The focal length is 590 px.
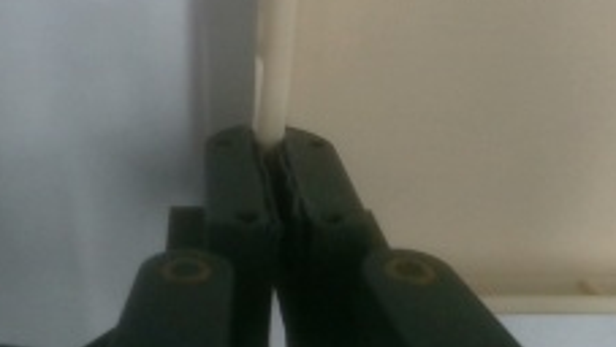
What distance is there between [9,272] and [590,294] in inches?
4.58

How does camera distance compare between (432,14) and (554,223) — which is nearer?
(432,14)

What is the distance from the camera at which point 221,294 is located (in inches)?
2.52

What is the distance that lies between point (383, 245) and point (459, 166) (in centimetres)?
4.6

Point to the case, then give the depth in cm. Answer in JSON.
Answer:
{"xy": [554, 52], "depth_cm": 11.4}

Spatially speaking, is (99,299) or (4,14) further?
(99,299)

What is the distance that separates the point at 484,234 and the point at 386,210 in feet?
0.072

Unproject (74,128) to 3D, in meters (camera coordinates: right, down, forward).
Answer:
(-0.044, -0.008, 0.105)

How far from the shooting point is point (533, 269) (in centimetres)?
13.5

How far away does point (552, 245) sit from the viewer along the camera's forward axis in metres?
0.132

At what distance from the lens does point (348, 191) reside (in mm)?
85

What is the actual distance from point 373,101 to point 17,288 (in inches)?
3.05

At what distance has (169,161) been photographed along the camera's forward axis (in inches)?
4.58

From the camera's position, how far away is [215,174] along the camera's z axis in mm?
86

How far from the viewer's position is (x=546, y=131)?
12.0cm

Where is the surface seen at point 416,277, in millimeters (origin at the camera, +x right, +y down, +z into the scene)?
(12, 12, 71)

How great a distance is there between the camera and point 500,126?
118mm

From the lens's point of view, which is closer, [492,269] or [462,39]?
[462,39]
